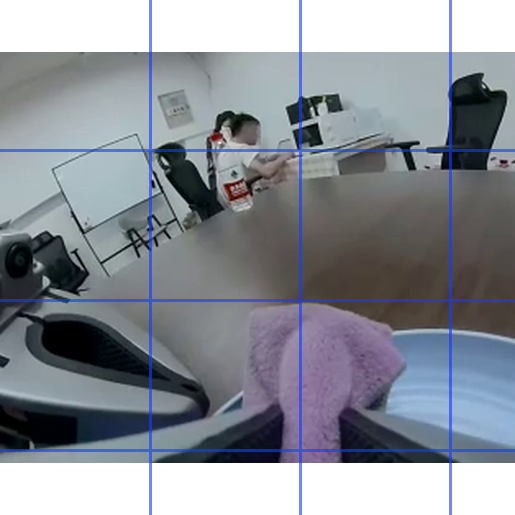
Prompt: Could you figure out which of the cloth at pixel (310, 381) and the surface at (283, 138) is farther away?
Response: The surface at (283, 138)

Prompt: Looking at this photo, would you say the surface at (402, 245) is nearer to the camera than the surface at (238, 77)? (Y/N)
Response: Y

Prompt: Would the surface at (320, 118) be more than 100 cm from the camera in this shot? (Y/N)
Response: Y

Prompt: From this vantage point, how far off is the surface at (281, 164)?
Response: 206 cm

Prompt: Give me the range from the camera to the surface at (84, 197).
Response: 314 cm

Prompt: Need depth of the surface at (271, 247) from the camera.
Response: 40 cm

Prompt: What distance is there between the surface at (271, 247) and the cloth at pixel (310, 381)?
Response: 32 cm

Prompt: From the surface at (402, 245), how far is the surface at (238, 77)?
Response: 426 cm

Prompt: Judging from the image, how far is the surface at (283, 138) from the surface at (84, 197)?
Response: 282 cm

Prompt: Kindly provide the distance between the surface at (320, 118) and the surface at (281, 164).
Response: 49 cm

